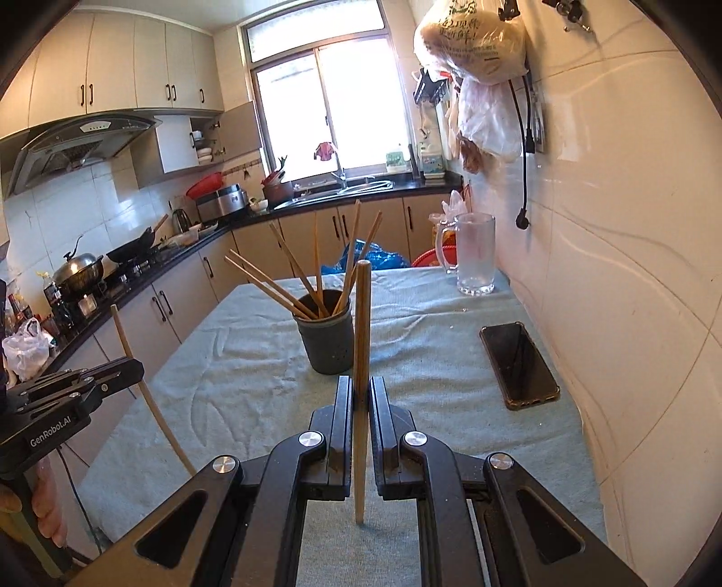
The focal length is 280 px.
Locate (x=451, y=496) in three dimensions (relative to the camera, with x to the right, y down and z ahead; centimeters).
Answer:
(2.4, 4.5, 5.4)

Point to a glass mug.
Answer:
(475,253)

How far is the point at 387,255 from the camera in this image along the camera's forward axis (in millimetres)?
945

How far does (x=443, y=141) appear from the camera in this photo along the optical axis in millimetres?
1417

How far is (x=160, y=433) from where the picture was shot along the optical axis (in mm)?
318

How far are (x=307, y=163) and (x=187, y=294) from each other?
1362mm

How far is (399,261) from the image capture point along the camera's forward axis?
0.89 m

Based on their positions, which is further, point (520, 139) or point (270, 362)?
point (520, 139)

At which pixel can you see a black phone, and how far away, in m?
(519, 364), 0.329 m

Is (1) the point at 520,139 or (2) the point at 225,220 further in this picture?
(2) the point at 225,220

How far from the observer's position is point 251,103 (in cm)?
158.8

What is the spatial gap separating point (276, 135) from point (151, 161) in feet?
3.34

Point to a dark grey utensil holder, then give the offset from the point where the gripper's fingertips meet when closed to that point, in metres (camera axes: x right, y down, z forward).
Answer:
(326, 341), offset (-0.040, 0.003, 0.235)

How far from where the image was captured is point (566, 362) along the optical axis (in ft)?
1.52

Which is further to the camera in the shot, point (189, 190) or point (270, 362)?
point (189, 190)

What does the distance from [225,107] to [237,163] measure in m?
0.53

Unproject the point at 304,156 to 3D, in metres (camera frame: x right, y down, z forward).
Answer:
(-0.402, -1.215, 1.897)

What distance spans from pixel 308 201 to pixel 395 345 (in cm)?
136.8

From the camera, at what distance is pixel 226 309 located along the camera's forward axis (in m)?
0.64

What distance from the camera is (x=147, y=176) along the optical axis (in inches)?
48.99
